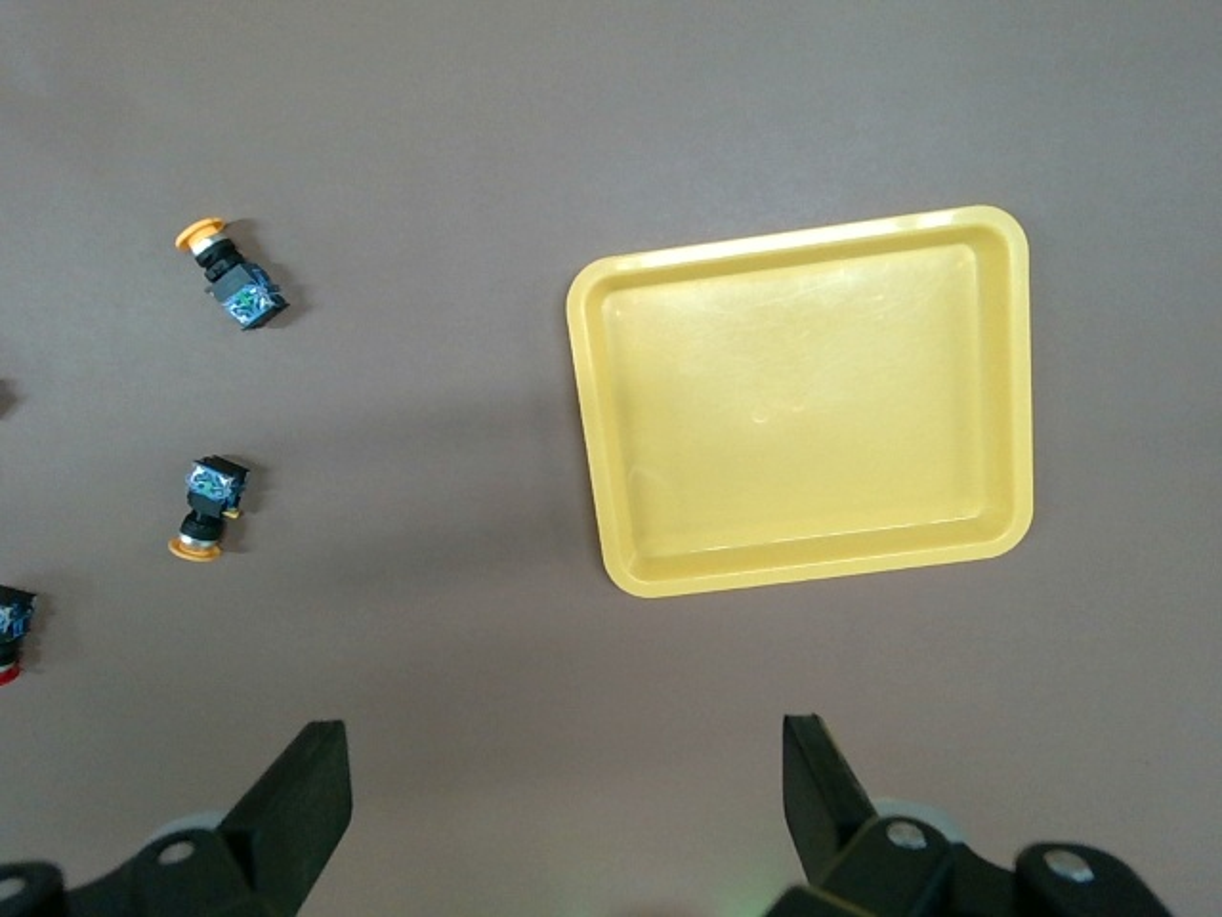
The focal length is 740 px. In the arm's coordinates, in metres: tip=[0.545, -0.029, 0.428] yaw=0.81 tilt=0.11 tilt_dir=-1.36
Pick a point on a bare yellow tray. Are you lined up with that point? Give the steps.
Bare yellow tray: at (590, 438)
Spot straight below the gripper: (628, 427)
Error right in the image ≈ -0.028 m
Error up in the image ≈ -0.004 m
Image right, in the arm's axes = (cos(yaw), sin(yaw)) = (cos(0.81), sin(0.81)) = (0.689, 0.724)
Image up, in the arm's axes = (-sin(yaw), cos(yaw)) = (-0.724, 0.689)
Move = error right × image right + error up × image up = -0.028 × (0.689, 0.724) + (-0.004) × (-0.724, 0.689) = (-0.016, -0.023) m
New position = tip + move = (0.545, -0.029) + (-0.016, -0.023) = (0.529, -0.052) m
Length of the move = √((-0.016)² + (-0.023)²) = 0.028 m
Lined up (within 0.02 m)? 0.028 ≥ 0.02, so no
